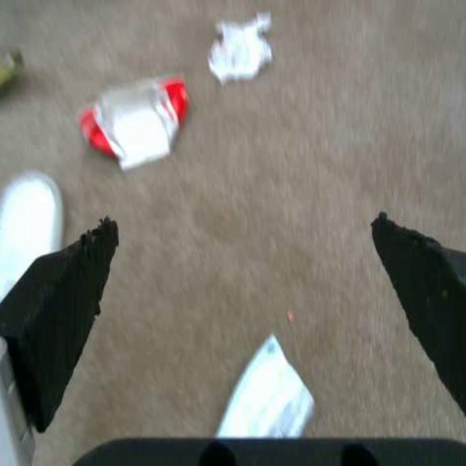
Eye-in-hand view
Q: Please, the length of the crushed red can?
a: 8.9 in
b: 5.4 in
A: b
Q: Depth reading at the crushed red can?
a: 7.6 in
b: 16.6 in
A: b
